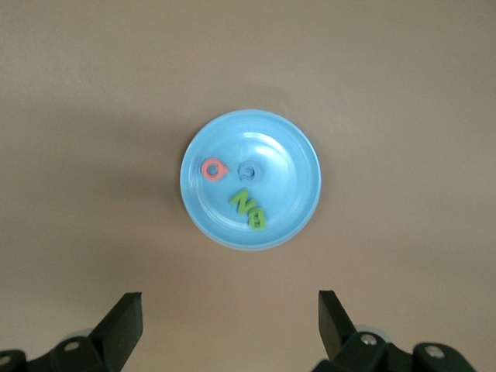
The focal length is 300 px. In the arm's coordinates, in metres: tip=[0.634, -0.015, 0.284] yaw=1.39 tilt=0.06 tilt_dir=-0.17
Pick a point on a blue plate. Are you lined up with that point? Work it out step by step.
Blue plate: at (252, 180)
Going straight down, the gripper lands at: (240, 194)
Offset right in the image: about 0.018 m
Offset up in the image: about 0.020 m
Image right, in the arm's axes = (cos(yaw), sin(yaw)) = (cos(1.39), sin(1.39)) = (0.180, 0.984)
Image up, in the arm's axes = (-sin(yaw), cos(yaw)) = (-0.984, 0.180)
Move = offset right * image right + offset up * image up = 0.018 * (0.180, 0.984) + 0.020 * (-0.984, 0.180) = (-0.016, 0.021) m
Target = tip + move = (0.634, -0.015) + (-0.016, 0.021) = (0.618, 0.006) m
Length of the move = sqrt((-0.016)^2 + 0.021^2) = 0.026 m
Lined up (within 0.02 m)? 0.026 >= 0.02, so no
